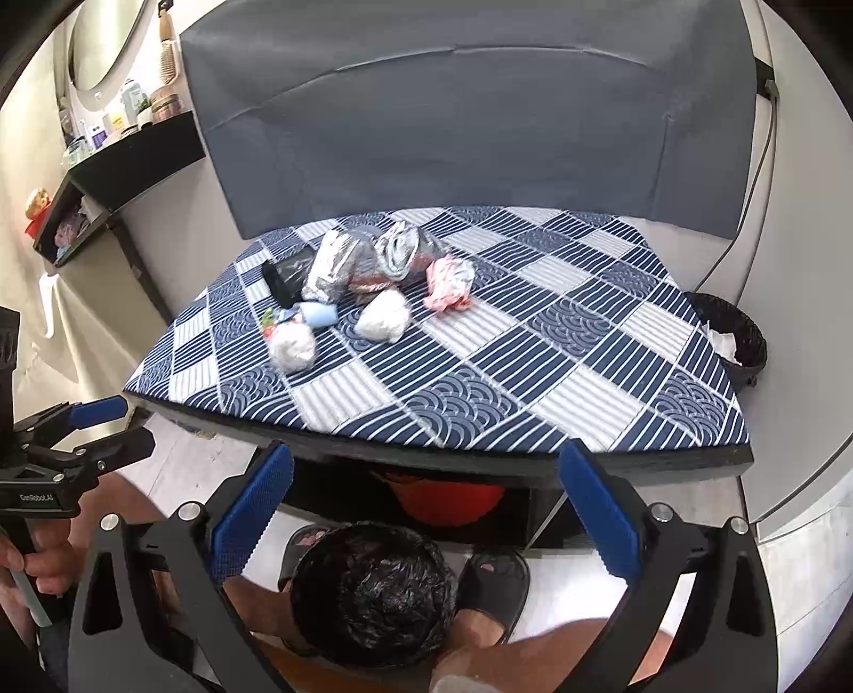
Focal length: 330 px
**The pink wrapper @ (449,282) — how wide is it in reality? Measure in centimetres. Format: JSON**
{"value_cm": 4.8}

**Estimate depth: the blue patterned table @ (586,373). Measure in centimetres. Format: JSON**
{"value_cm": 26.5}

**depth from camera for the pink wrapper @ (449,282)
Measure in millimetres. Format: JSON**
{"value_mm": 328}

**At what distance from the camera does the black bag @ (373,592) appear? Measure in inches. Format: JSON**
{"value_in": 18.3}

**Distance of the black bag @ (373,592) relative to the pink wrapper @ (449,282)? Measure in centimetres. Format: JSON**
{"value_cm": 52.6}

